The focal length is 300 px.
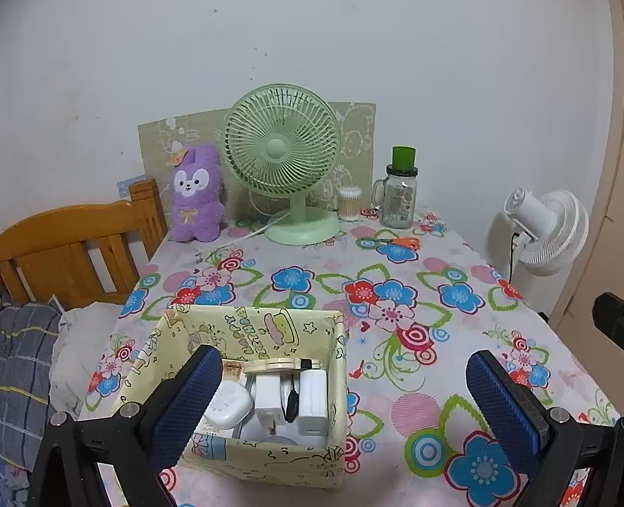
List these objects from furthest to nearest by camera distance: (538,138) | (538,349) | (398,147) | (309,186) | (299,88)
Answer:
(538,138), (398,147), (309,186), (299,88), (538,349)

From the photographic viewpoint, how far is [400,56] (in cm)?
58.8

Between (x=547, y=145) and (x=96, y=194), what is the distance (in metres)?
1.425

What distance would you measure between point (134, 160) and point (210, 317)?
22.73 inches

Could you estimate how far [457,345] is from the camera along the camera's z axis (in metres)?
0.352

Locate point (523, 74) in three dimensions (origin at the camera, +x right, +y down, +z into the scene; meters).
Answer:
(0.625, -0.562, 0.600)

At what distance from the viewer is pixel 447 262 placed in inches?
20.91

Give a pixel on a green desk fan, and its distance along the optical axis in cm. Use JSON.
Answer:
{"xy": [284, 159], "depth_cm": 48.7}

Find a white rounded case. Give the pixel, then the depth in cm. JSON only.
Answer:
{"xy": [229, 403], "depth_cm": 25.0}

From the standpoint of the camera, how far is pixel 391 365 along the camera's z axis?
33.7cm

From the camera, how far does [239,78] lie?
0.586 m

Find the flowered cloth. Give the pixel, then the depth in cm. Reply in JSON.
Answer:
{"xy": [435, 312], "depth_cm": 41.4}

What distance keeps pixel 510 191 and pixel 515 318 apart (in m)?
0.626

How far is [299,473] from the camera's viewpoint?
17.8 centimetres

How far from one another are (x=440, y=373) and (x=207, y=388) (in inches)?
12.24

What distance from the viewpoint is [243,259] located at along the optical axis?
581 millimetres

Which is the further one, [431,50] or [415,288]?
[431,50]

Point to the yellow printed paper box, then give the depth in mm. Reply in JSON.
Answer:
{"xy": [263, 451], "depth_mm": 166}

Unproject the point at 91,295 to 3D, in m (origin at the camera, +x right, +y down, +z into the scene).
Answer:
(-0.731, 0.127, 0.762)

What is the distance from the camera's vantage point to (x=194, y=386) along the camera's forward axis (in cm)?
8.9

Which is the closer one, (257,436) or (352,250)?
(257,436)
